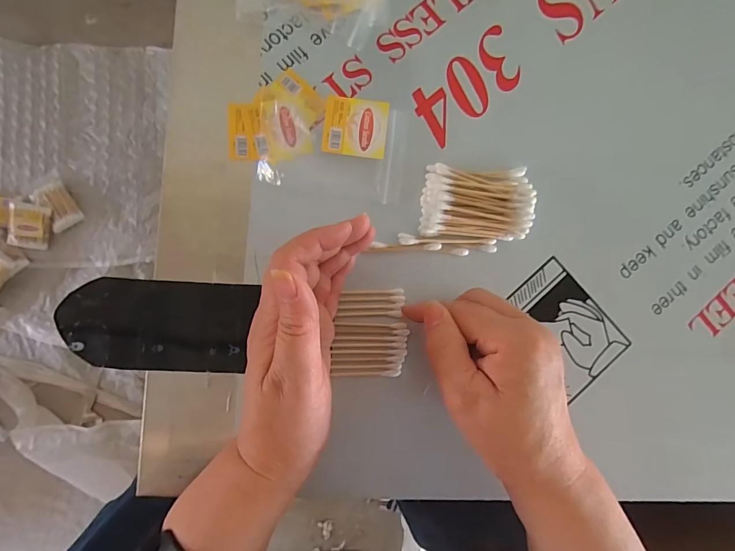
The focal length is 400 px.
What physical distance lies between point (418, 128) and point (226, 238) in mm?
158

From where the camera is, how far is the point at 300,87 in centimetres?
28.7

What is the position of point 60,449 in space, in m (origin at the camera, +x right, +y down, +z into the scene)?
(-0.480, 0.273, 0.632)

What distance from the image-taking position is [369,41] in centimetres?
29.2

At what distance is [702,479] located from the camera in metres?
0.296

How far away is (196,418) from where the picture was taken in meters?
0.271

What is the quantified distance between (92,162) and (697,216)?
845mm

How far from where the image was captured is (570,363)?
298 millimetres

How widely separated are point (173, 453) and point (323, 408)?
0.133 meters

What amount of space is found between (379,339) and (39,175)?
0.741 metres

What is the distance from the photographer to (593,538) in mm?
210

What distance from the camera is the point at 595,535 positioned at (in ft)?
0.690

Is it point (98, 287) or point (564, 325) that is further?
point (564, 325)

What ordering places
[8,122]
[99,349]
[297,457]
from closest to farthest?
[297,457]
[99,349]
[8,122]

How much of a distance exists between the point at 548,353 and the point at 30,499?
0.859 metres

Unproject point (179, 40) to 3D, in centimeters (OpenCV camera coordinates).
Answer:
(-13.0, -16.3, 27.8)

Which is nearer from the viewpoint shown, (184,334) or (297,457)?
(297,457)

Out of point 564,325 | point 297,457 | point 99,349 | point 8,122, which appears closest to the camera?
point 297,457

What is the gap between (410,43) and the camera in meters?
0.296

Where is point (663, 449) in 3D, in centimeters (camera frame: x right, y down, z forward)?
(22.0, 12.9, 30.0)

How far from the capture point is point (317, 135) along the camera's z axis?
287 millimetres

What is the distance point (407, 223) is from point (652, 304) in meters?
0.197

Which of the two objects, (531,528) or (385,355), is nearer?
(531,528)
